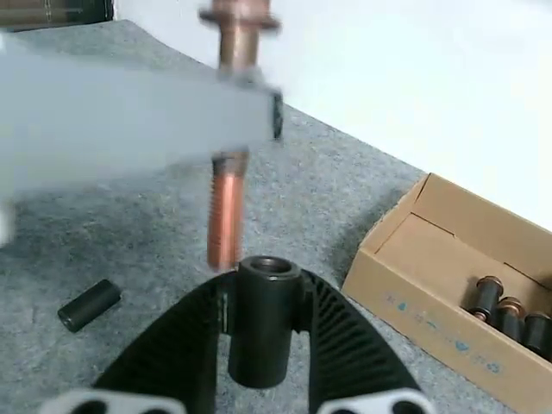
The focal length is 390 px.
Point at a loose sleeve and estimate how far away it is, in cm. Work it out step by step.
Position in the image: (89, 304)
Edges: (82, 293), (98, 316)
Size in pixels = √((98 − 82)² + (316 − 293)²) = 28 px
Real size ≈ 1.8 cm
Distance = focal length × real size ÷ size in pixels = 390 × 1.8 ÷ 28 = 25.1 cm
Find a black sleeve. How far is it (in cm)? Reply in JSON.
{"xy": [261, 332], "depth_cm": 11.7}
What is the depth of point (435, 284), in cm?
33.0
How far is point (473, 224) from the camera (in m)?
0.37
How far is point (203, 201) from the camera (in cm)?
35.6
